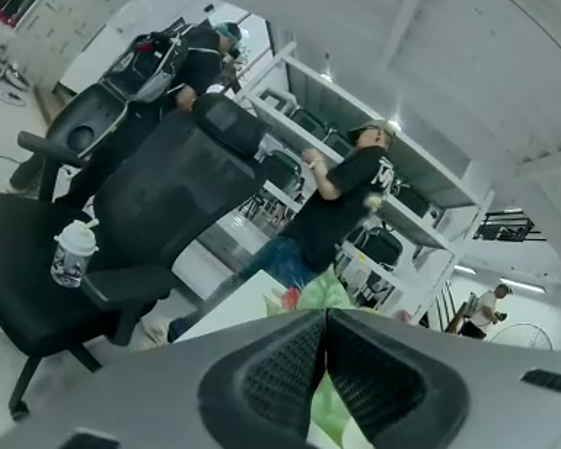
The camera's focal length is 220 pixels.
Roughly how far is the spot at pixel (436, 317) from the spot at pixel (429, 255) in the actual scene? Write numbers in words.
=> Four hundred seventeen centimetres.
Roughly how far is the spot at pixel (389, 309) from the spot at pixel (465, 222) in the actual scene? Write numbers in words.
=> One hundred seven centimetres.
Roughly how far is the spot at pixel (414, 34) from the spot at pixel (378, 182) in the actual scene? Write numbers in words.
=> One hundred eighty-six centimetres.
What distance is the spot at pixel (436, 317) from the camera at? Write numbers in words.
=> Four hundred forty-three centimetres.
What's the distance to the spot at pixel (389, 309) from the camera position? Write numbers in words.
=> One hundred eighty-six centimetres.
